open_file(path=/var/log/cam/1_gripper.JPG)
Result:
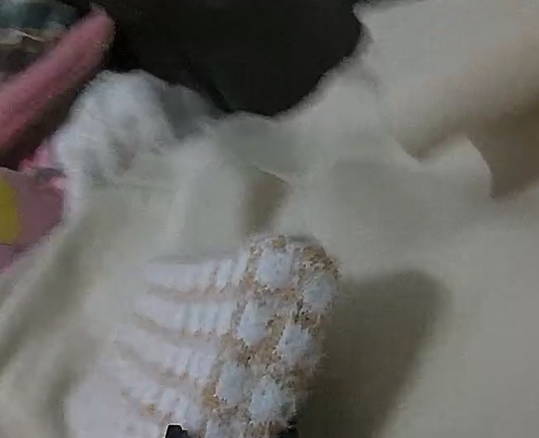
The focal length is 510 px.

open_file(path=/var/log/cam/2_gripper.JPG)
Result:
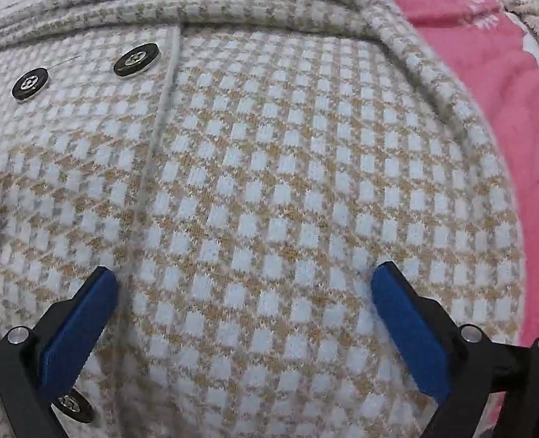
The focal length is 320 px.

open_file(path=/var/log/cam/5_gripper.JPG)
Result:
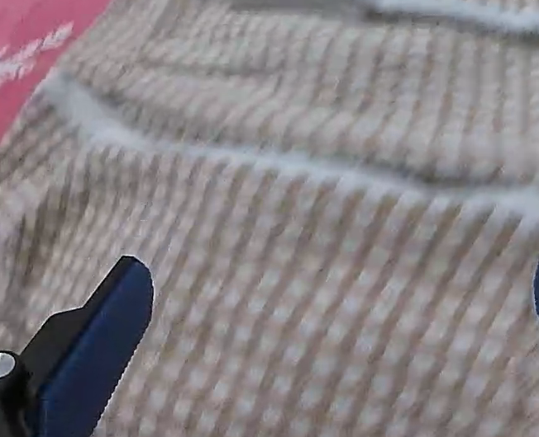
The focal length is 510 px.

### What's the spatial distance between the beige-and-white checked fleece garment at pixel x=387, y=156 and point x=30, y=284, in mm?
approximately 212 mm

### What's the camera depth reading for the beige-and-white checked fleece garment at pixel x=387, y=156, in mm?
approximately 218 mm

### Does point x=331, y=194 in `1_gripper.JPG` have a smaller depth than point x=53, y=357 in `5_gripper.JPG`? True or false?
false

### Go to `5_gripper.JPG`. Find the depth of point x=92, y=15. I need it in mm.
approximately 422 mm

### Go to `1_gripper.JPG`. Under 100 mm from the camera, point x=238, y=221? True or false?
false

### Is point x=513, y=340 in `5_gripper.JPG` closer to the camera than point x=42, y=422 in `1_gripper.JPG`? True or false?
true

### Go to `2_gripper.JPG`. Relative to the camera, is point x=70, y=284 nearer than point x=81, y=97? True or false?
true

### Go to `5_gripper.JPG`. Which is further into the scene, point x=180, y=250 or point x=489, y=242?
point x=180, y=250

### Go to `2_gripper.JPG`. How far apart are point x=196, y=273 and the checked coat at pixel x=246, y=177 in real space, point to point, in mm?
approximately 43 mm

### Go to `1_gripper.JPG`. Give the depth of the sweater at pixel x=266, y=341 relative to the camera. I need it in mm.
approximately 118 mm

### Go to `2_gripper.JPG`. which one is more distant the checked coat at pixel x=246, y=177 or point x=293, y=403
the checked coat at pixel x=246, y=177

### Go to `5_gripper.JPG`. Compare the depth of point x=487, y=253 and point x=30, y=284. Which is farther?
point x=30, y=284

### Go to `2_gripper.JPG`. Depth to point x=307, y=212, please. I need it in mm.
approximately 122 mm

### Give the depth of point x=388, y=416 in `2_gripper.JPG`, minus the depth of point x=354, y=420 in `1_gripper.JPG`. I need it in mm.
-43 mm

